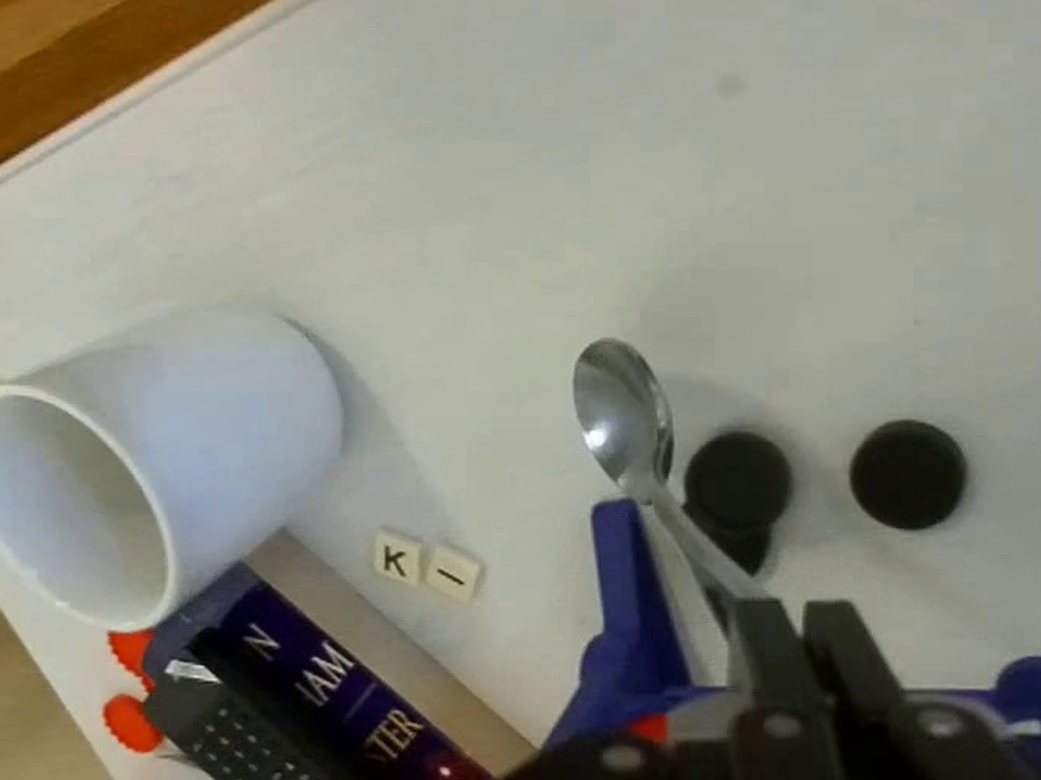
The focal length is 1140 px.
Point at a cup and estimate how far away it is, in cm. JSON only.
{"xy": [151, 452], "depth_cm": 31.1}
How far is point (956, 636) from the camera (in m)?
0.34
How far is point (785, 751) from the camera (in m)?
0.12
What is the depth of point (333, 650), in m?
0.43
